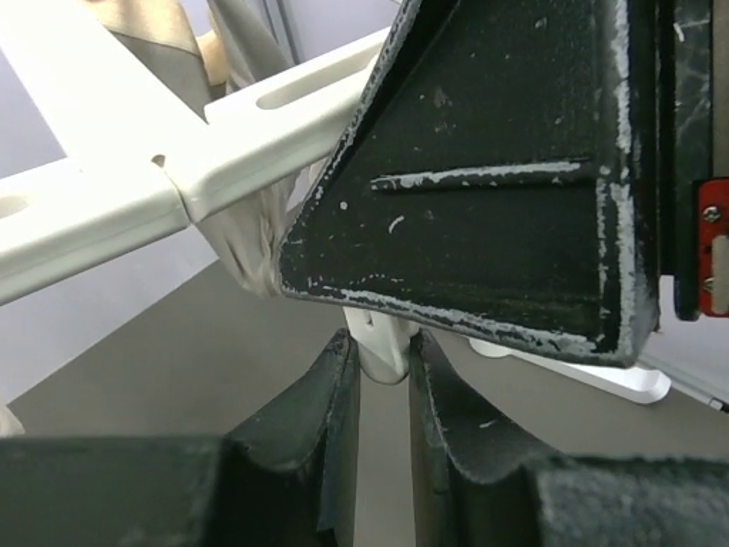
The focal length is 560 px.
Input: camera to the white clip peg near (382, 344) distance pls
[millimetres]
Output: Approximately 129 mm.
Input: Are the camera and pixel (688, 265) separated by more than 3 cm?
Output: Yes.
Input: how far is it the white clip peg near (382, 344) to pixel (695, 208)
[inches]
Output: About 2.9 in apart.
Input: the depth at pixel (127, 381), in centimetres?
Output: It's 71.8 cm away.
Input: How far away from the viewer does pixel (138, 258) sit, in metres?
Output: About 0.784 m from the camera.
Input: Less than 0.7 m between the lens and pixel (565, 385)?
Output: Yes.
